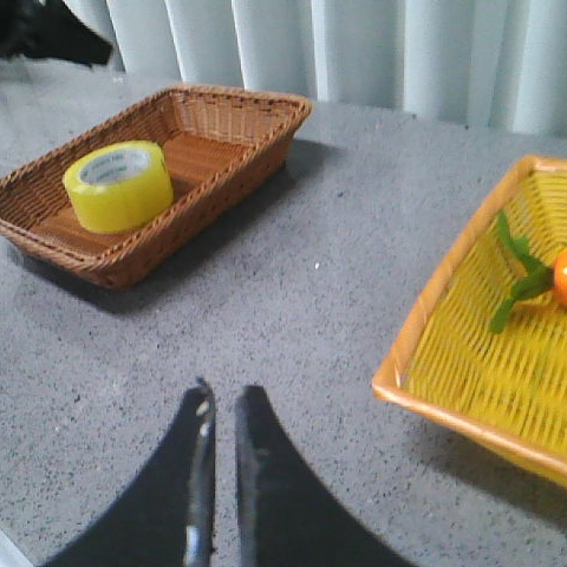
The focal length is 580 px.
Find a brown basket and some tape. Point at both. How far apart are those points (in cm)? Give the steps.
Brown basket: pixel (225, 138), depth ≈ 75.0 cm
Tape: pixel (119, 188), depth ≈ 59.0 cm
Offset across the image ≈ 14.0 cm
Depth offset = 75.0 - 59.0 = 16.0 cm
Total distance = √(offset across the image² + depth offset²) = √(14.0² + 16.0²) = 21.3 cm
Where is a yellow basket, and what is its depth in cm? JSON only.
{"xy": [513, 389], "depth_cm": 37.9}
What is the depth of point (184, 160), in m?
0.739
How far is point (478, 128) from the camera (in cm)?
68.0
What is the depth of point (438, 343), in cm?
37.0
